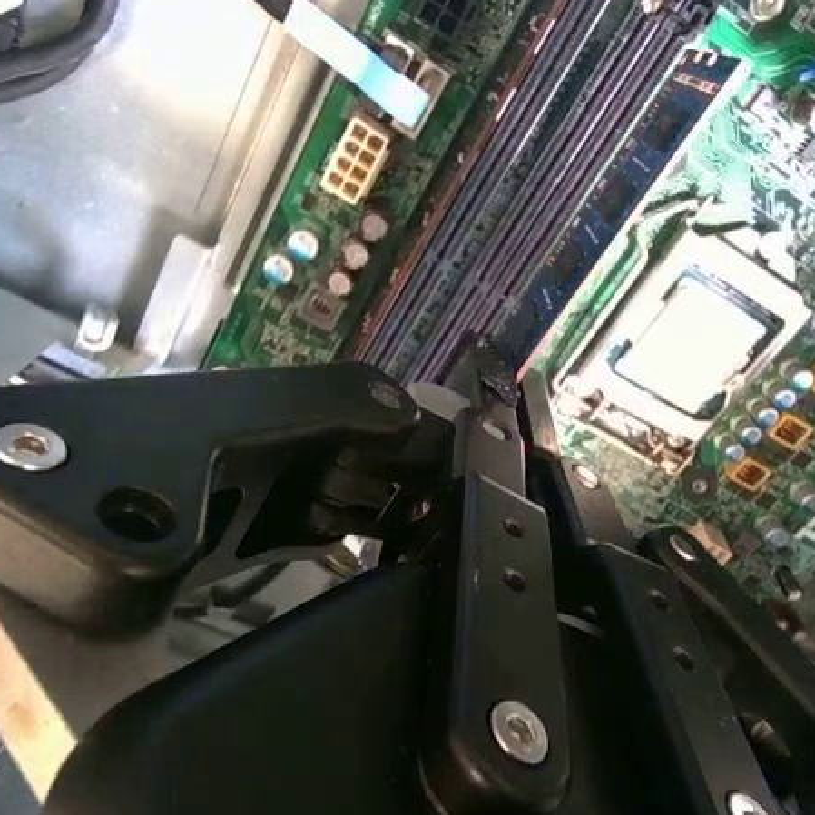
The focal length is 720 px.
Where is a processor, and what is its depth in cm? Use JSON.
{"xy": [688, 345], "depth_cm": 20.5}
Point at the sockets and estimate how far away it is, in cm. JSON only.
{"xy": [474, 189], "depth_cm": 17.9}
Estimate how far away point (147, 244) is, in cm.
21.1
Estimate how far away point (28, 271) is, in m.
0.22
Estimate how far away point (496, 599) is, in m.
0.08
